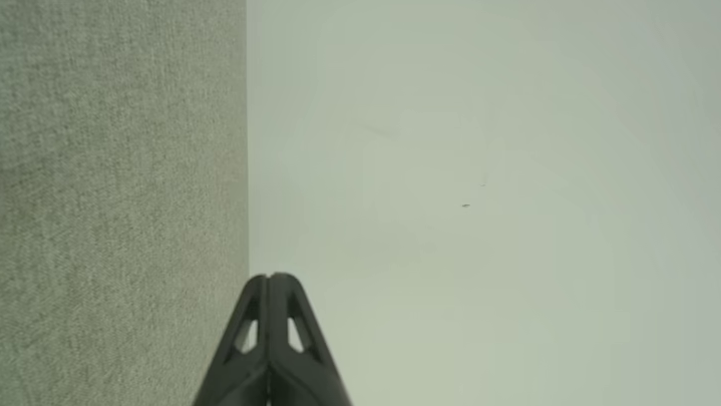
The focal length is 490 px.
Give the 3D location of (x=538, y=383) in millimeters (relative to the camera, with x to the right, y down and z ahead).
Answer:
(164, 167, 466)

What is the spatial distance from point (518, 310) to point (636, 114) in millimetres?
180

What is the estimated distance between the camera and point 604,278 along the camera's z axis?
447 mm

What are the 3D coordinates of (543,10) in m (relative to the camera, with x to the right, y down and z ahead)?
(0.134, -0.144, 0.421)

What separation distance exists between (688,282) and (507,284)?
0.150 m

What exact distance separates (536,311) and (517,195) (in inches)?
4.07

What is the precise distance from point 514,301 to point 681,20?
0.249m

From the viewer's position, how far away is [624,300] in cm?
45.2

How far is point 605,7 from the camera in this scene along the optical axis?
42.9cm

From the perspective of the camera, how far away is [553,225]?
1.439 ft

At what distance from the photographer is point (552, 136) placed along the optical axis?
43.2 cm

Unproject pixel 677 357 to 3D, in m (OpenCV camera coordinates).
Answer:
(0.278, 0.138, 0.466)

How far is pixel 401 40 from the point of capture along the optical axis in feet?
1.347

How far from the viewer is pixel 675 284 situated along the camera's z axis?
455 mm

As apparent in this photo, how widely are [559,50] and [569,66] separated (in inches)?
0.59

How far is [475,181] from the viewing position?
43.5cm

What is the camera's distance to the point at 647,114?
0.441m

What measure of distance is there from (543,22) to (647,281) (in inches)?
9.05
